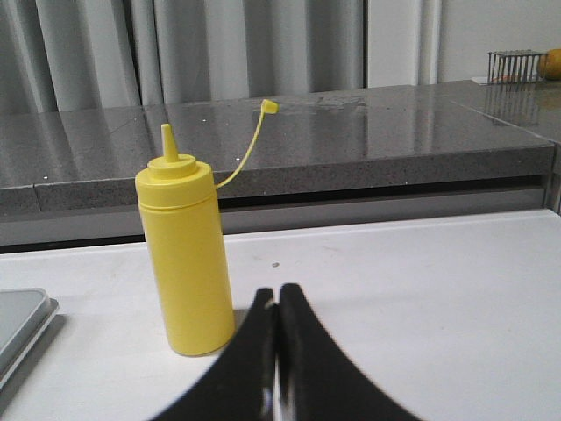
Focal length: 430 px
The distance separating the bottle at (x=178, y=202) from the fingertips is 22.6 cm.
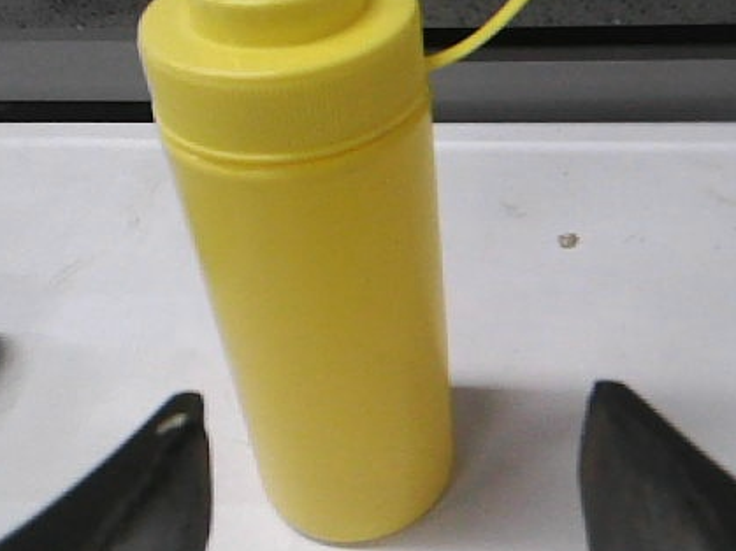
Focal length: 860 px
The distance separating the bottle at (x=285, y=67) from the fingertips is 8.0 cm.
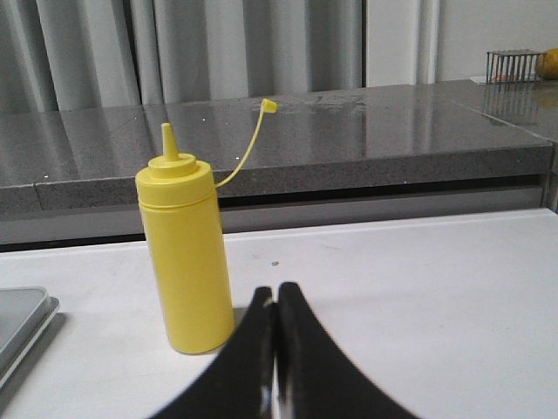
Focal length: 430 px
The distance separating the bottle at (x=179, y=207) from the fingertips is 22.6 cm.
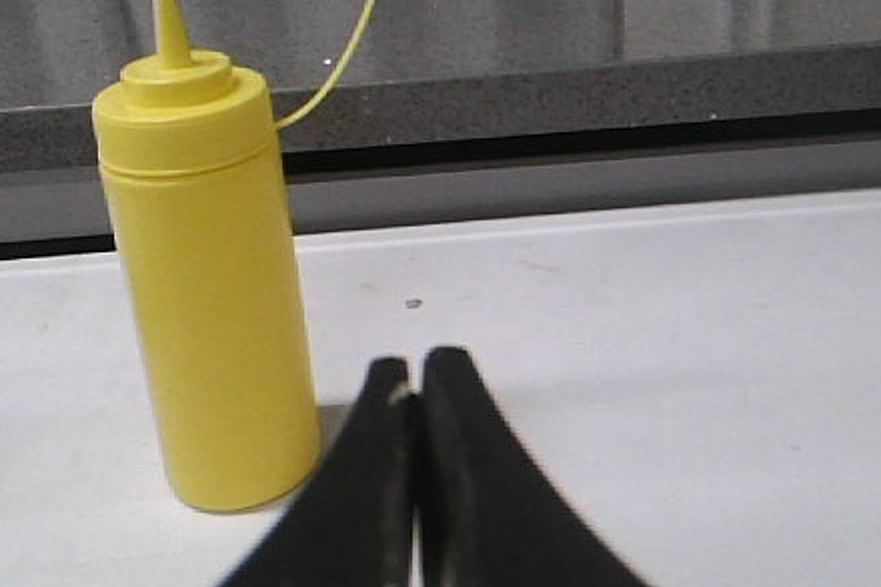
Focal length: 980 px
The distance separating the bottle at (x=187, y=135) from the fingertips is 22.4 cm.
